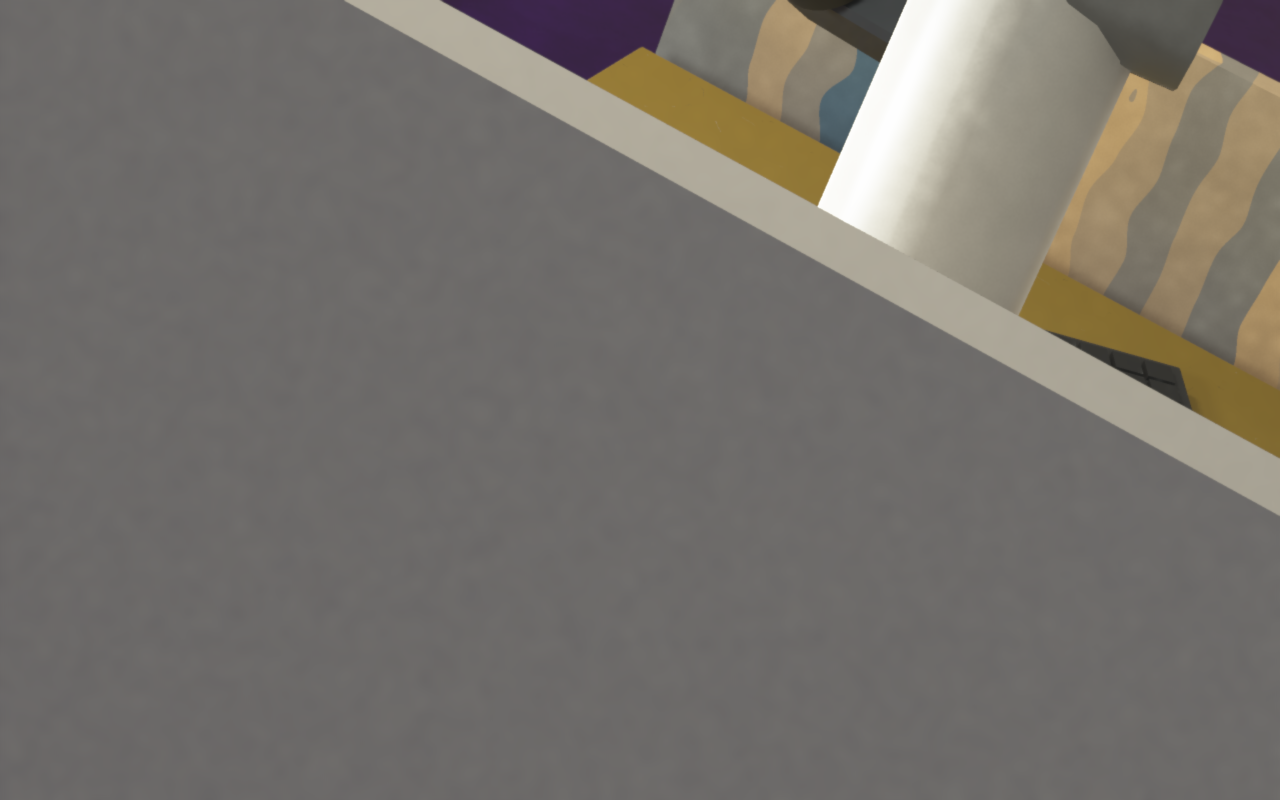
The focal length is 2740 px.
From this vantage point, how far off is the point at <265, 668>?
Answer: 25 inches
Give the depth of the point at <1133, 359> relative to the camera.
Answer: 59 inches
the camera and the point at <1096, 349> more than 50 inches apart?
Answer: yes
